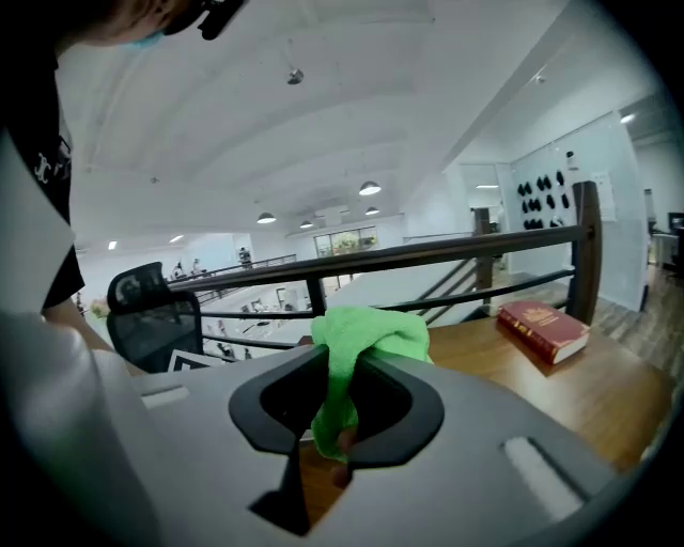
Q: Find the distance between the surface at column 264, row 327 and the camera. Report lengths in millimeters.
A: 4090
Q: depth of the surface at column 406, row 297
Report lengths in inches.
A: 74.4
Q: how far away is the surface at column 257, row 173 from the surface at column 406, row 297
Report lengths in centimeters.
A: 446.6
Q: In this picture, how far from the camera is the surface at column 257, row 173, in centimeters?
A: 357.6
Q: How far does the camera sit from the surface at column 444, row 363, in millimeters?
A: 329
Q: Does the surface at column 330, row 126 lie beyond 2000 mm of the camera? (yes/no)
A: yes
